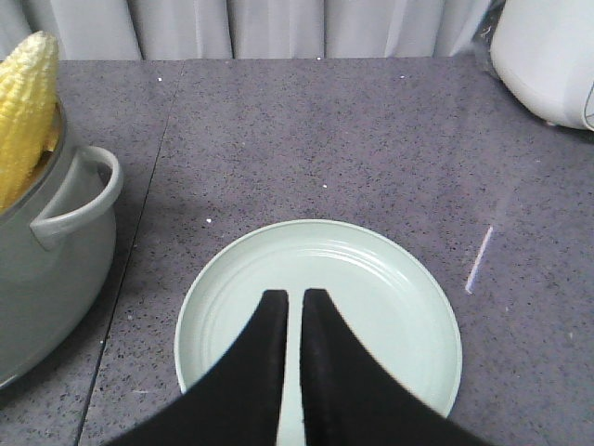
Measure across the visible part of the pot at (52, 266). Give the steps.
True size ~ 15.5 cm
Edge pixels: (41, 360), (70, 129)
Size in pixels = sqrt((70 - 41)**2 + (360 - 129)**2) = 233 px
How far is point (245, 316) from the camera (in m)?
0.35
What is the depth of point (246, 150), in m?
0.51
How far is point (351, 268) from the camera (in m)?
0.38
